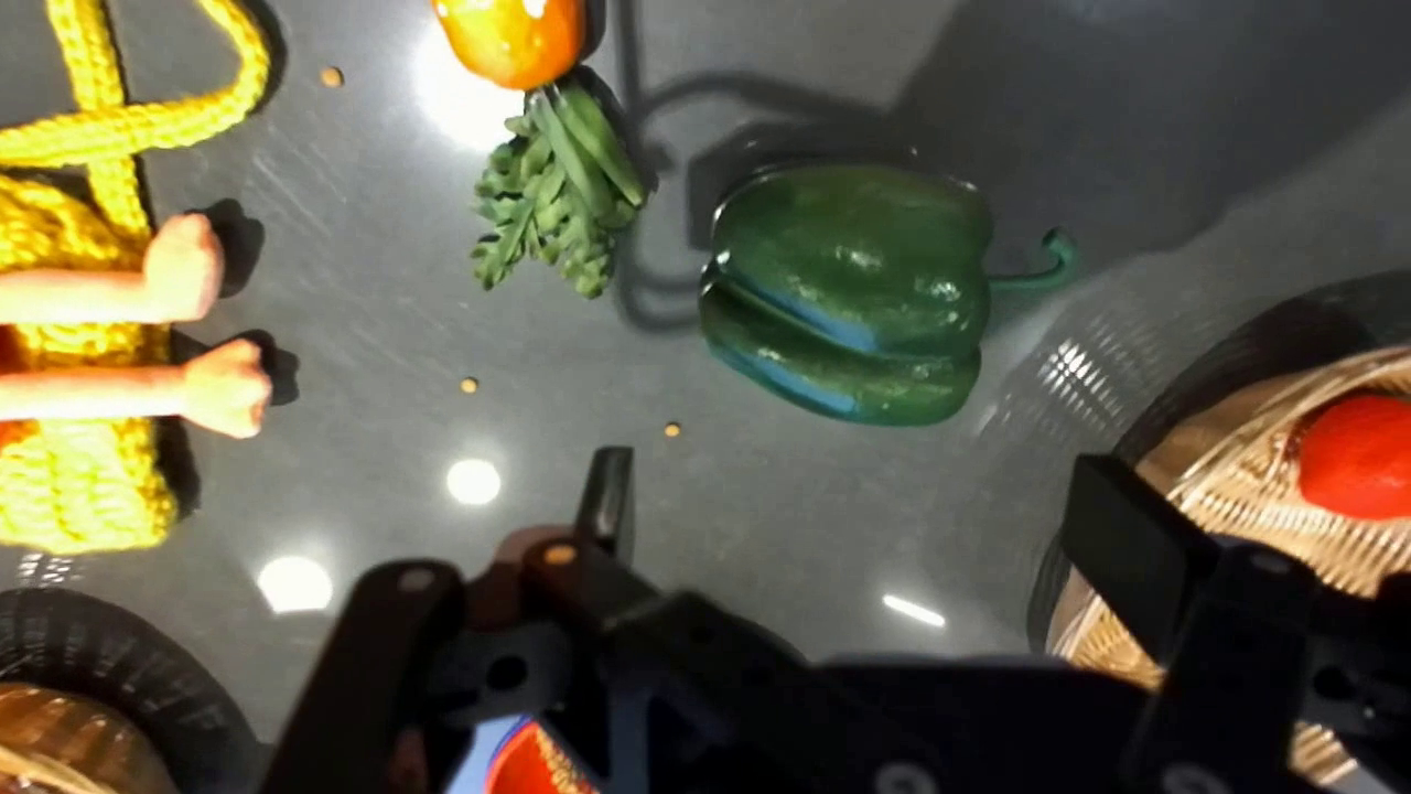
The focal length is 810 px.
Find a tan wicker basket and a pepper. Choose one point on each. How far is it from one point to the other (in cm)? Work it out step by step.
Tan wicker basket: pixel (1221, 467), depth ≈ 26.3 cm
Pepper: pixel (844, 285), depth ≈ 21.1 cm
Difference in the image plane ≈ 14.1 cm
Depth difference = 26.3 − 21.1 = 5.2 cm
Total distance = √(difference in the image plane² + depth difference²) = √(14.1² + 5.2²) = 15.0 cm
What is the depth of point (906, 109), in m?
0.27
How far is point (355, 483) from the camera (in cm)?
32.0
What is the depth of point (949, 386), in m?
0.23
